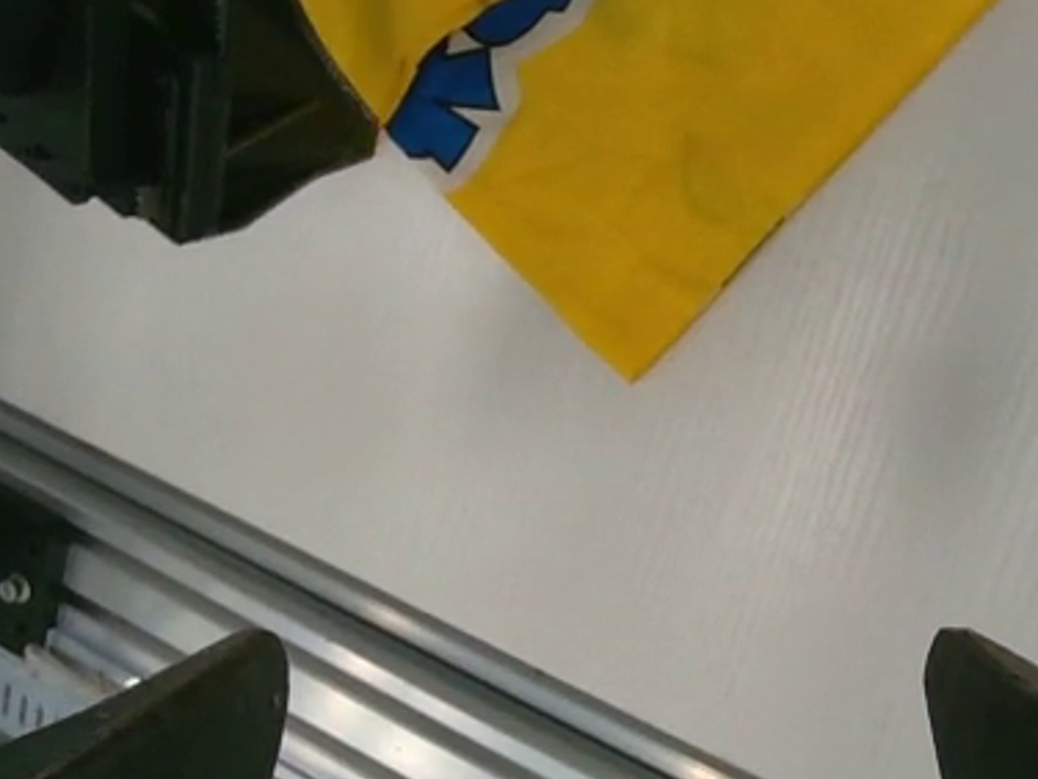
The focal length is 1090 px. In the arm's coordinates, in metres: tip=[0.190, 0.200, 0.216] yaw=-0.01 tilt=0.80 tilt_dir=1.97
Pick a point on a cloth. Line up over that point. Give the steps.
Cloth: pixel (633, 31)
Spot straight below the gripper: (859, 463)
Offset right in the image ≈ -0.073 m
Offset up in the image ≈ 0.132 m
Image right, in the arm's axes = (cos(yaw), sin(yaw)) = (cos(-0.01), sin(-0.01)) = (1.000, -0.010)
Image up, in the arm's axes = (-sin(yaw), cos(yaw)) = (0.010, 1.000)
Move = offset right · image right + offset up · image up = -0.073 · (1.000, -0.010) + 0.132 · (0.010, 1.000) = (-0.072, 0.133) m
New position = tip + move = (0.190, 0.200) + (-0.072, 0.133) = (0.118, 0.333) m
Length of the move = √((-0.072)² + 0.133²) = 0.151 m
Lined up before the move (within 0.02 m)? 0.151 ≥ 0.02, so no
